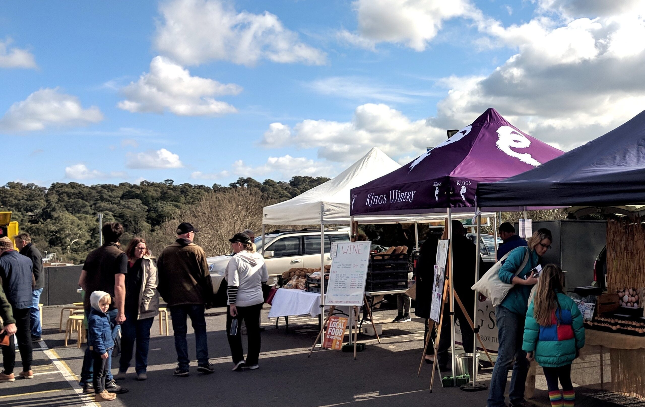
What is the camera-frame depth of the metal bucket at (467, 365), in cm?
672.3
